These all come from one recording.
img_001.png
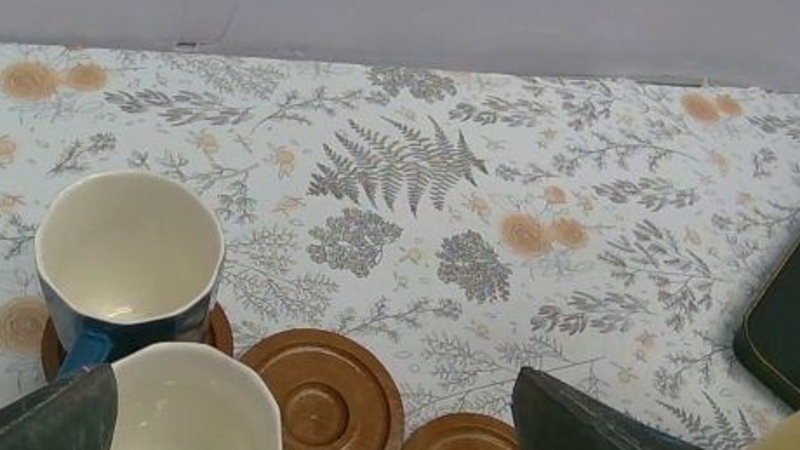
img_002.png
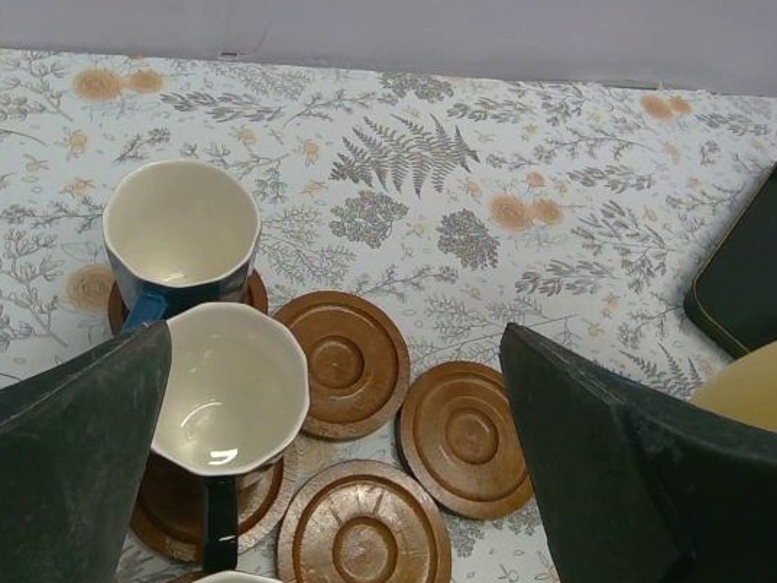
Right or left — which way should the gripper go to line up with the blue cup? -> left
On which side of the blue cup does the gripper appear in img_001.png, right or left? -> right
